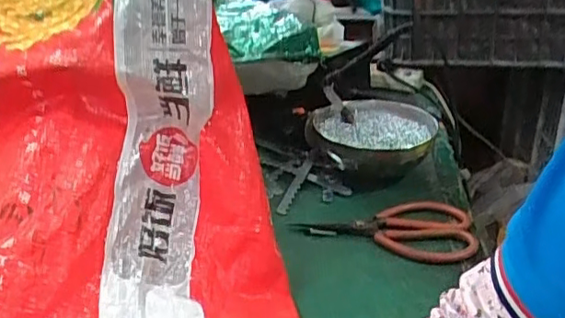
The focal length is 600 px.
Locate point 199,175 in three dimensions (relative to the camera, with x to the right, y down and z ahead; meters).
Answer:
(-0.072, 0.014, 0.511)

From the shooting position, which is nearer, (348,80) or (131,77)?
(131,77)

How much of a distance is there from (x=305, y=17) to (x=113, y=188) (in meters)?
0.302

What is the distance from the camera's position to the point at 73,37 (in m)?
0.447

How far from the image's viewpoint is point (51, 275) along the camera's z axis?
43.5 centimetres

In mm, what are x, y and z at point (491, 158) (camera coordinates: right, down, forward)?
(414, -1, 1177)

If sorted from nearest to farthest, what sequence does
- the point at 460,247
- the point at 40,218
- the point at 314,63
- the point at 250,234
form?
the point at 40,218 < the point at 250,234 < the point at 460,247 < the point at 314,63

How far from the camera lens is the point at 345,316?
52.1 centimetres

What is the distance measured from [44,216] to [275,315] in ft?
0.654

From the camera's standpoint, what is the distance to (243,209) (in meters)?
0.514

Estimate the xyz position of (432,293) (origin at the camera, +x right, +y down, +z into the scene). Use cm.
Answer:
(13.8, 12.3, 54.4)

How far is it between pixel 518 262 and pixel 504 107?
0.894 m

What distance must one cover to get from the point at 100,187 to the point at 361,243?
0.268 m

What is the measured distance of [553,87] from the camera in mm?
1164

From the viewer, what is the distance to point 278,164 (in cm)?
72.7

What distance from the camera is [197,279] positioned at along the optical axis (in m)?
0.499

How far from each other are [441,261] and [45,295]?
35.6 centimetres

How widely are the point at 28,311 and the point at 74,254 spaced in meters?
0.051

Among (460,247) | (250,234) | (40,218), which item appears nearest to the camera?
(40,218)

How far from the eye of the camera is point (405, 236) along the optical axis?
0.604 metres

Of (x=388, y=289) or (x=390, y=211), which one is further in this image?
(x=390, y=211)

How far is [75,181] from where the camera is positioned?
0.470 m

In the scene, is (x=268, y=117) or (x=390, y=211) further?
(x=268, y=117)
